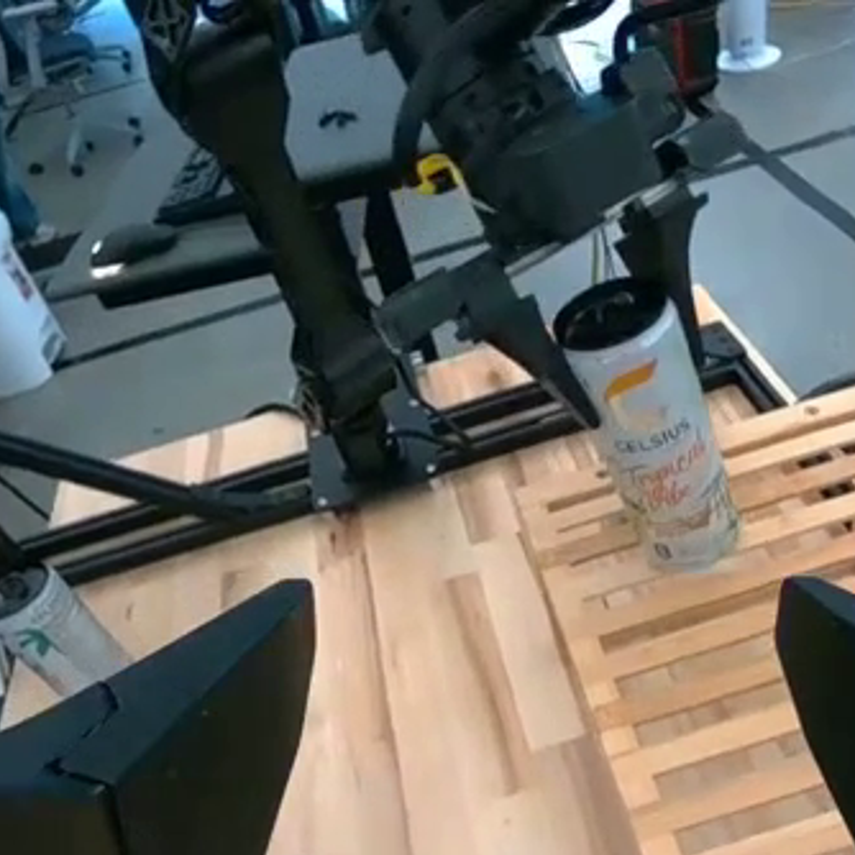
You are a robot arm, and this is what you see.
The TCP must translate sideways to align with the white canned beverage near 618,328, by 5.3cm to the right.
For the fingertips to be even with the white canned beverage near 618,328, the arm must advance 27.5cm.
